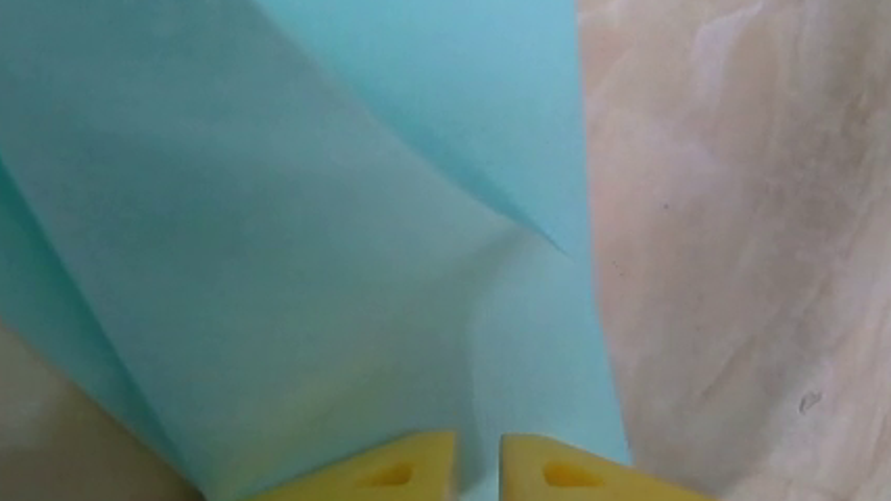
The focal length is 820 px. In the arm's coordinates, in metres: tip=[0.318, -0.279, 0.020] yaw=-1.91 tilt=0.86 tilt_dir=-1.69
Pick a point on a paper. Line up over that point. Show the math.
Paper: pixel (243, 13)
Where the gripper would land: (454, 457)
Offset right in the picture: about -0.023 m
Offset up in the picture: about 0.053 m
Picture right, in the arm's axes = (cos(yaw), sin(yaw)) = (cos(-1.91), sin(-1.91)) = (-0.333, -0.943)
Picture up, in the arm's axes = (-sin(yaw), cos(yaw)) = (0.943, -0.333)
Move = offset right * picture right + offset up * picture up = -0.023 * (-0.333, -0.943) + 0.053 * (0.943, -0.333) = (0.058, 0.004) m
New position = tip + move = (0.318, -0.279) + (0.058, 0.004) = (0.376, -0.275) m
Length of the move = sqrt(0.058^2 + 0.004^2) = 0.058 m
Lined up already (within 0.02 m)? 0.058 >= 0.02, so no
